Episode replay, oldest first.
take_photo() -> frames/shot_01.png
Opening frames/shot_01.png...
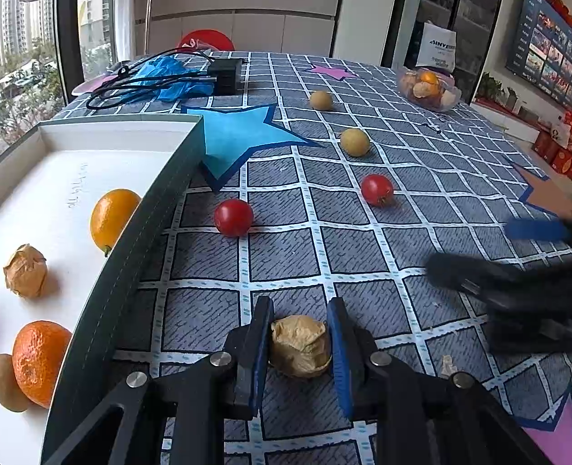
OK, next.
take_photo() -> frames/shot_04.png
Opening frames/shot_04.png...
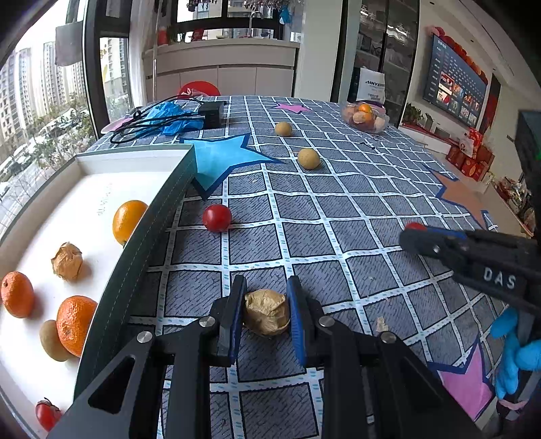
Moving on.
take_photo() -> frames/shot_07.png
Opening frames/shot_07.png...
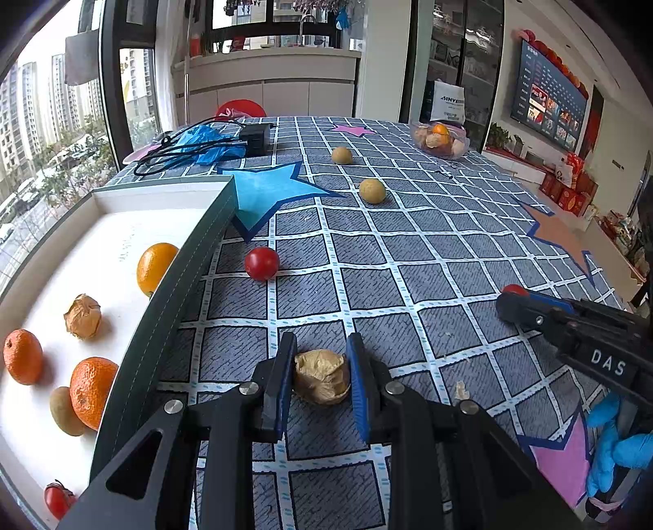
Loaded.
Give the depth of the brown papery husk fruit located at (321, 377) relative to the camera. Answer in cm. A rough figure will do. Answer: It's roughly 10 cm from the lens.
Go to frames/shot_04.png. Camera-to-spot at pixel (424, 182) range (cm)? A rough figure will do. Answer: It's roughly 26 cm from the lens.
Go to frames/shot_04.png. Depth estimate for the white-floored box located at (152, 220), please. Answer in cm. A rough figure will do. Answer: That's 13 cm.
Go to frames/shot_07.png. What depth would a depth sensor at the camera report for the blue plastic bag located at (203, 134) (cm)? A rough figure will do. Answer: I'd estimate 32 cm.
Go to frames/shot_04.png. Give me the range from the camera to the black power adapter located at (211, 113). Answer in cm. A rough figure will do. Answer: I'd say 30 cm.
